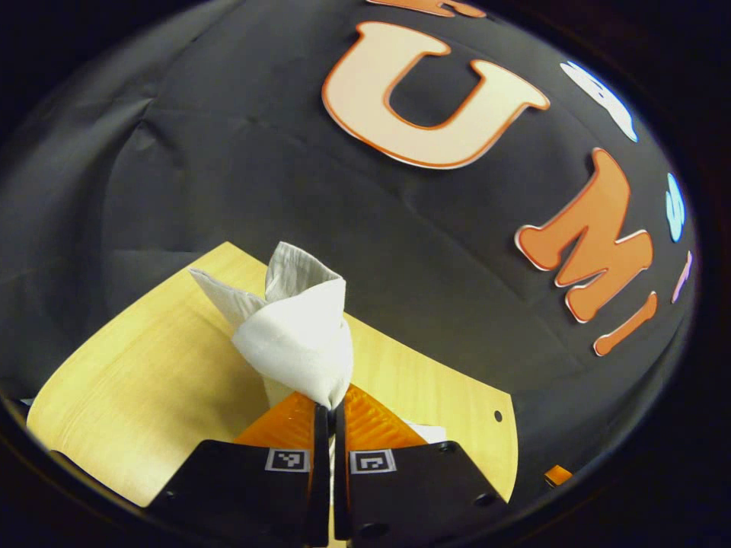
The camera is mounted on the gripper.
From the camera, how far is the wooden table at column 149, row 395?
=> 206 mm.
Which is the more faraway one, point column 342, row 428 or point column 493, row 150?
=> Point column 493, row 150.
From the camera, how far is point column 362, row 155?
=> 368 mm.
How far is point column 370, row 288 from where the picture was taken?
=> 561 mm.
